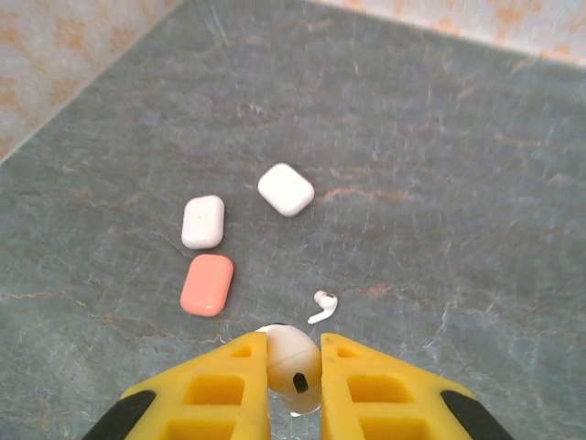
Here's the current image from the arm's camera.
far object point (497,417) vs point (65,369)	point (65,369)
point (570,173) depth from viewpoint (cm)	34
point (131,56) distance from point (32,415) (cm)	51
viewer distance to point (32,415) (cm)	33
